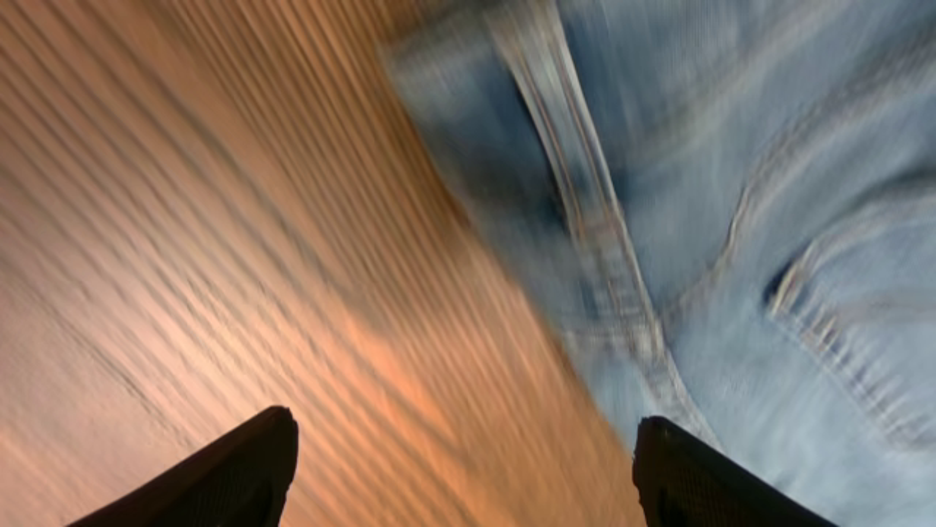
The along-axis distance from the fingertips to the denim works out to 3.6 inches.
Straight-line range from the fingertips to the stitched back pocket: 7.4 inches.
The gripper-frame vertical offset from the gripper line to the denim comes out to 1.5 inches up.
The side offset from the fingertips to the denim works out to 2.9 inches right.
